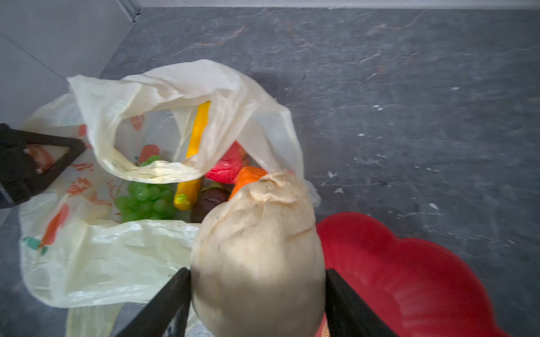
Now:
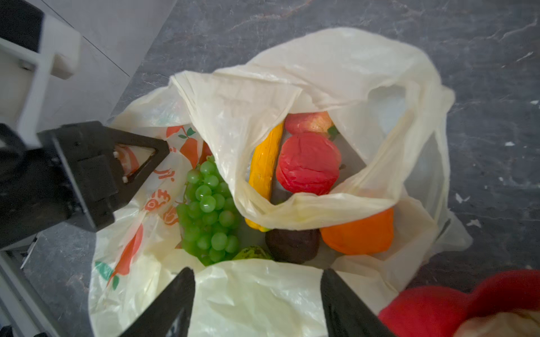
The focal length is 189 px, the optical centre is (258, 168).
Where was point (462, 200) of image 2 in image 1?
[332, 175]
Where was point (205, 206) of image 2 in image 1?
[139, 195]
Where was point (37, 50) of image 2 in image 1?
out of view
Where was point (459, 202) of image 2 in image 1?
[330, 177]
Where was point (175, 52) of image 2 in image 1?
[127, 72]
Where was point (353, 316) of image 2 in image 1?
on the gripper
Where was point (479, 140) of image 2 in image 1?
[344, 133]
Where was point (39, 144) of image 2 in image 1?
out of view
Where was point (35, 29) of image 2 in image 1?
out of view
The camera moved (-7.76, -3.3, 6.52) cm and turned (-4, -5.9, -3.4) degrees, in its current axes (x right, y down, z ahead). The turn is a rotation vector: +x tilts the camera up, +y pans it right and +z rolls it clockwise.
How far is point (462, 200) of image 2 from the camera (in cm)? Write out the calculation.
Match in image 1: (332, 175)
Lens distortion: small
Without the rotation = (332, 175) rotated by (4, 5.9, 3.4) degrees = (355, 167)
Parallax in x = 355 - 462 = -107 px
Pixels from centre = 355 - 258 = 97 px
Depth = (focal length · move right - pixels from centre · move ahead) / parallax = (189 · (-7.76) - 97 · 6.52) / (-107) = (-1466.64 - 632.44) / (-107) = -2099.08 / (-107) = 19.6 cm
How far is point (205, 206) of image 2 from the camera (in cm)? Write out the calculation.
Match in image 1: (139, 195)
Lens distortion: small
Without the rotation = (139, 195) rotated by (4, 5.9, 3.4) degrees = (164, 174)
Parallax in x = 164 - 205 = -41 px
Pixels from centre = 164 - 258 = -94 px
Depth = (focal length · move right - pixels from centre · move ahead) / parallax = (189 · (-7.76) - (-94) · 6.52) / (-41) = (-1466.64 - (-612.88)) / (-41) = -853.76 / (-41) = 20.8 cm
